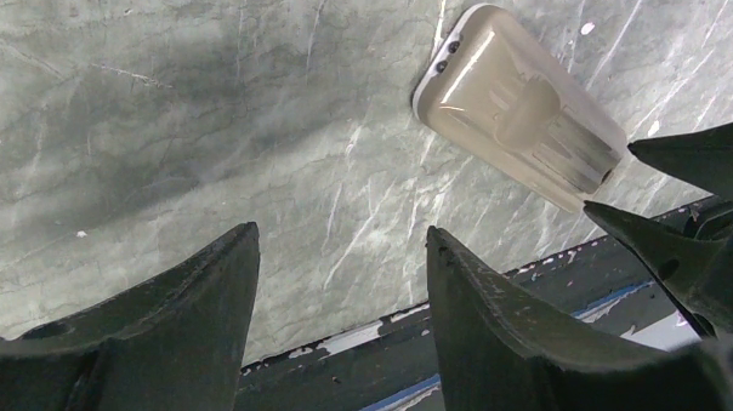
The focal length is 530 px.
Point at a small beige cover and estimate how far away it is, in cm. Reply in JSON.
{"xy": [501, 98], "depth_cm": 19.5}
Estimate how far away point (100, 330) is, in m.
0.074
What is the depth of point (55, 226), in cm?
15.0
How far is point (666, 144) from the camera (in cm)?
20.8
